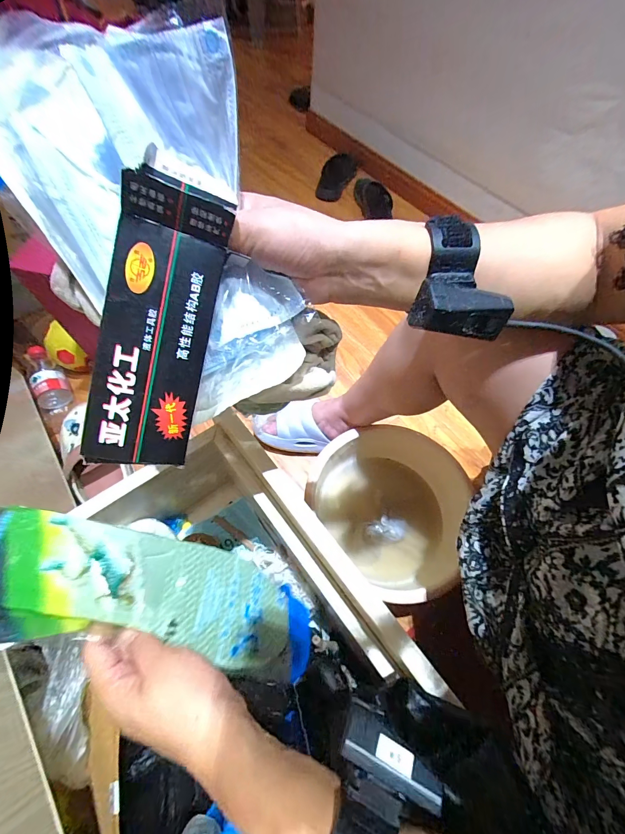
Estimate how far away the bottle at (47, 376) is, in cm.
75.1
